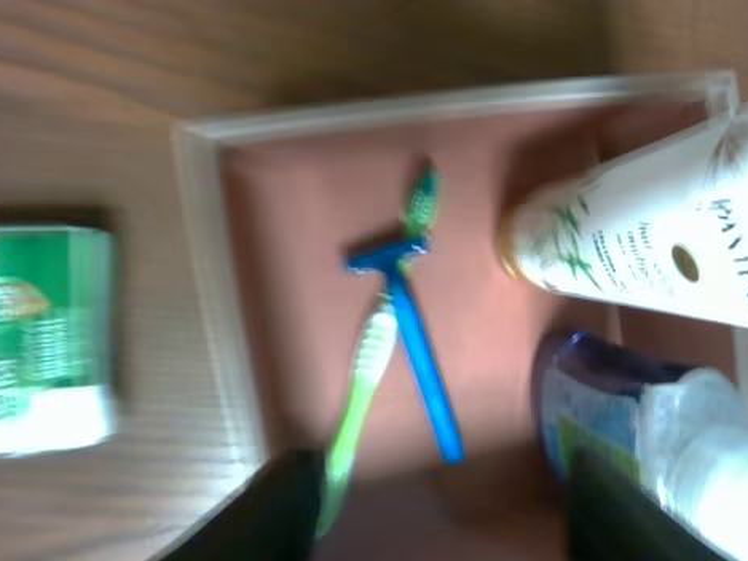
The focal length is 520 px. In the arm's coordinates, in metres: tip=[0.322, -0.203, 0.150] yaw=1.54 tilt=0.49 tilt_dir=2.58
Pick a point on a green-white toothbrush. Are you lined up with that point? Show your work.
Green-white toothbrush: at (377, 343)
Going straight down, the gripper lands at: (337, 344)
Error right in the picture ≈ 0.019 m
Error up in the picture ≈ 0.001 m
Picture right, in the arm's axes = (cos(yaw), sin(yaw)) = (cos(1.54), sin(1.54)) = (0.031, 1.000)
Picture up, in the arm's axes = (-sin(yaw), cos(yaw)) = (-1.000, 0.031)
Move = error right * picture right + error up * picture up = 0.019 * (0.031, 1.000) + 0.001 * (-1.000, 0.031) = (0.000, 0.019) m
Goal = tip + move = (0.322, -0.203) + (0.000, 0.019) = (0.322, -0.184) m
Length of the move = sqrt(0.000^2 + 0.019^2) = 0.019 m
Lined up (within 0.02 m)? 0.019 < 0.02, so yes
